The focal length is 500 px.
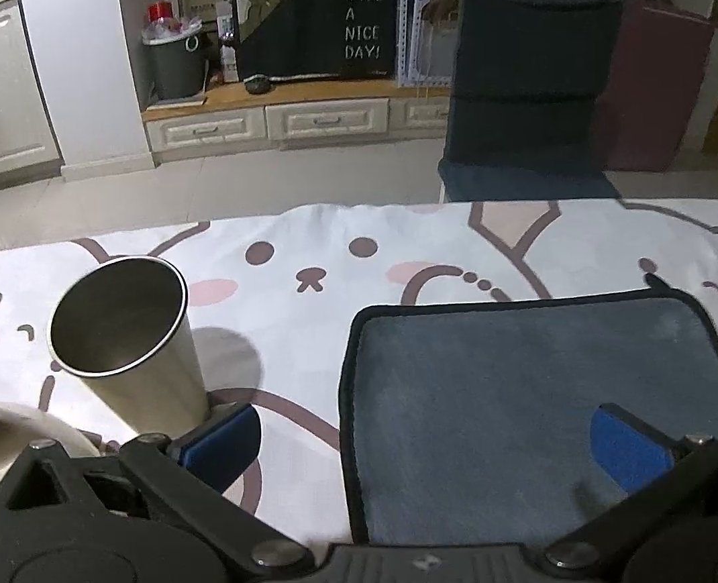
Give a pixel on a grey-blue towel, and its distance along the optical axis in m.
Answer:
[535,406], 0.302 m

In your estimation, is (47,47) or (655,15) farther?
(47,47)

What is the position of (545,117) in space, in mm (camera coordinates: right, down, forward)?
(414, -400, 1036)

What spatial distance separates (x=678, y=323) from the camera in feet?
1.125

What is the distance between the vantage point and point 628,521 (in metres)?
0.062

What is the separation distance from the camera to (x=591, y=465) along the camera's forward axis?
0.263 meters

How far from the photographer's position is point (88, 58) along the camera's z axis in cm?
157.3

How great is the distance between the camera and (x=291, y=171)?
186.4 cm

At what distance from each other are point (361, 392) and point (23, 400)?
0.266 m

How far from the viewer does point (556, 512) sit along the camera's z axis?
240mm

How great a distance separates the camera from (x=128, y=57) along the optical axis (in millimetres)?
1600

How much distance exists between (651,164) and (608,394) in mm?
2027

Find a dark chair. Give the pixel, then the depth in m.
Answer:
[528, 97], 0.995 m

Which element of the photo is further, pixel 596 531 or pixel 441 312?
pixel 441 312

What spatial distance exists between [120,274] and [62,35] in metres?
1.842

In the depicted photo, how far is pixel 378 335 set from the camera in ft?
1.137

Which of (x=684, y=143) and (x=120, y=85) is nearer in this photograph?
(x=120, y=85)

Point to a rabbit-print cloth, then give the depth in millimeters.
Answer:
(561,251), 419 millimeters

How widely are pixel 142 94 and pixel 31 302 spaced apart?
5.519 ft

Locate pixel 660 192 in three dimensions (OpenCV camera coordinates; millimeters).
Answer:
(1253, -425, 1803)

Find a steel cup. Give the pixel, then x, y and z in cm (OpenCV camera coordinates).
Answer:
(125, 332), at (-14.5, 2.5, 28.6)
